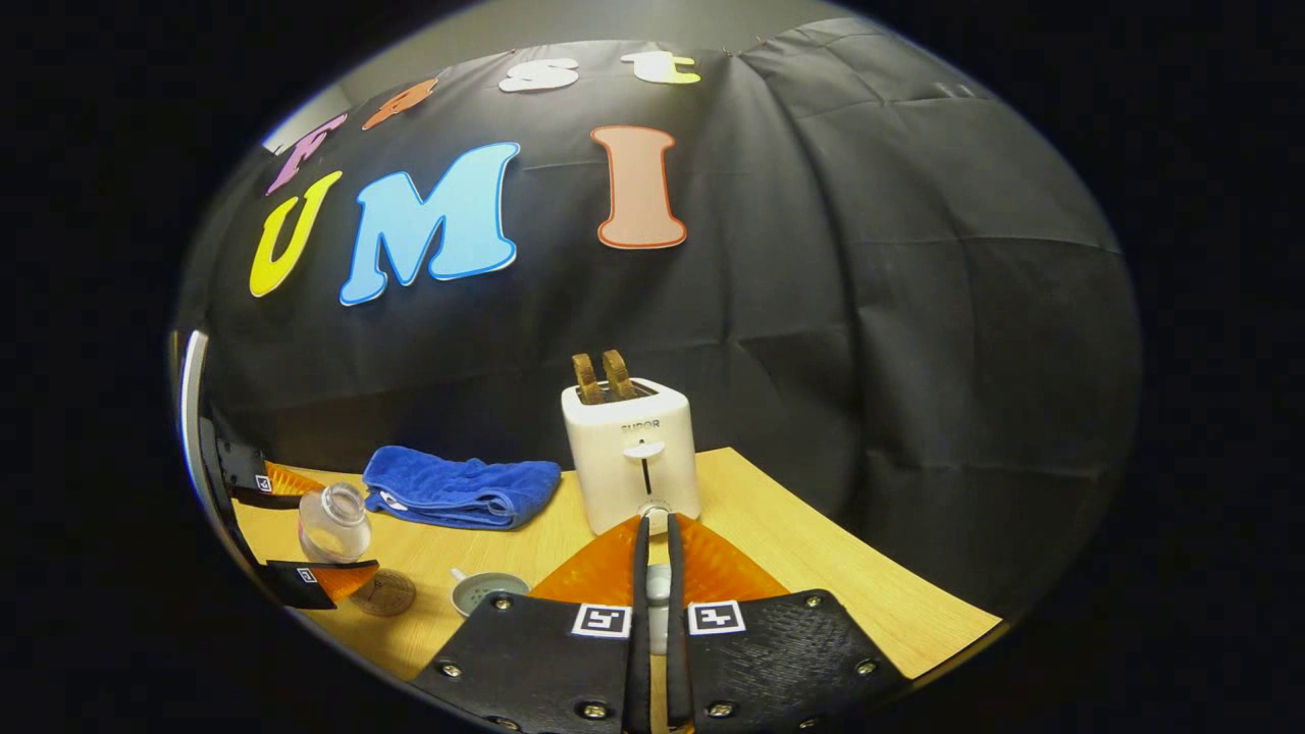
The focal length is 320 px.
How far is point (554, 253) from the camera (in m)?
0.46
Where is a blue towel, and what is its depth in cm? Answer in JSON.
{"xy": [477, 495], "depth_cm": 33.4}
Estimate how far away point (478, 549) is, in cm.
27.1
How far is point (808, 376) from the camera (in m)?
0.50
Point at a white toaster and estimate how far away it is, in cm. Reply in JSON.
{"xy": [627, 434], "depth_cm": 28.2}
